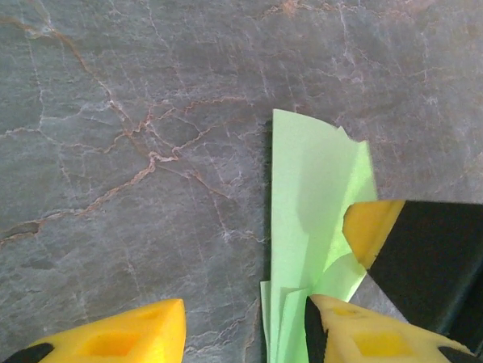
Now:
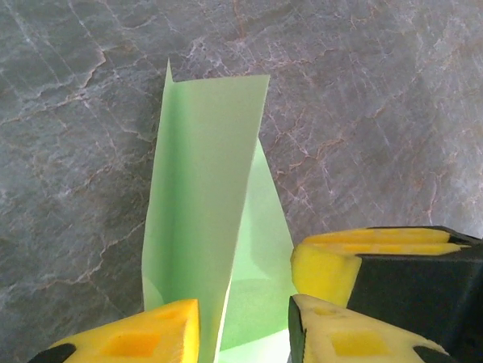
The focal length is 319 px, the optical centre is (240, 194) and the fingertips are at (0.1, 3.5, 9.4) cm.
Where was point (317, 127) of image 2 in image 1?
[398, 190]
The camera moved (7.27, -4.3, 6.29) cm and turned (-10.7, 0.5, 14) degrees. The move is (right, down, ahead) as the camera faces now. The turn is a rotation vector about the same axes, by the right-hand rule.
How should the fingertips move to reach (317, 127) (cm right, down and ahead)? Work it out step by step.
Same point in image 1: (398, 190)
Lens distortion: small
Corrected for the turn = (398, 190) rotated by (10.7, -0.5, -14) degrees = (386, 91)
Parallax in x = 386 - 317 = 69 px
Pixels from centre = 386 - 240 = 146 px
Depth = (focal length * move right - pixels from centre * move ahead) / parallax = (319 * 7.27 - 146 * 6.29) / 69 = (2319.13 - 918.34) / 69 = 1400.79 / 69 = 20.3 cm
Right of the camera = (x - centre x) * depth / focal length = (317 - 240) * 20.3 / 319 = 4.9 cm
Down from the camera = (y - centre y) * depth / focal length = (127 - 194) * 20.3 / 319 = -4.3 cm
Offset = (right, down, depth) - fingertips = (4.9, -4.3, 20.3) - (0.1, 3.5, 9.4) = (4.8, -7.8, 10.9) cm
Between the fingers? no
